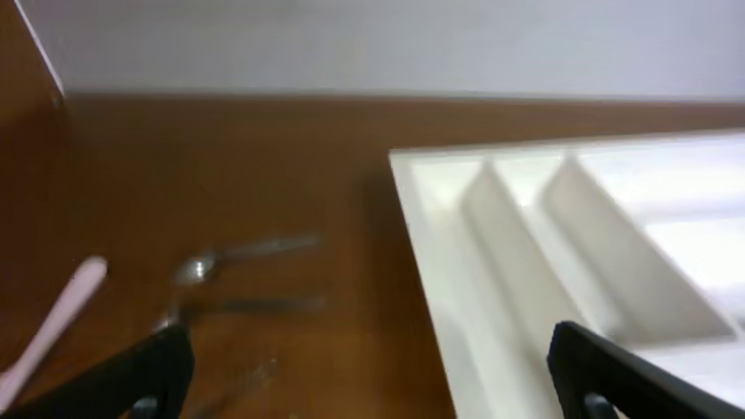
> If this photo were mirrored horizontally, on which side of the gripper would the pale white plastic handle appear, right or left?
right
> Which direction, left or right, would the pale white plastic handle travel in this view if relocated to the gripper's other side?
right
